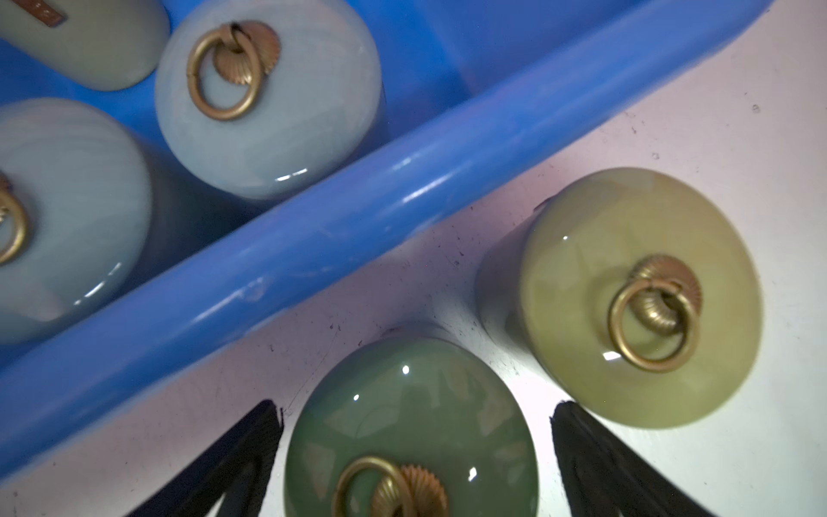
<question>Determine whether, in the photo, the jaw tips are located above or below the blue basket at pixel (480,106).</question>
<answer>below</answer>
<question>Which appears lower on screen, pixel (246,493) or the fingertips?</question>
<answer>pixel (246,493)</answer>
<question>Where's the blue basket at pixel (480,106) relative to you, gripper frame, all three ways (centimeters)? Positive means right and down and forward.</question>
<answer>[+1.4, -8.6, +0.6]</answer>
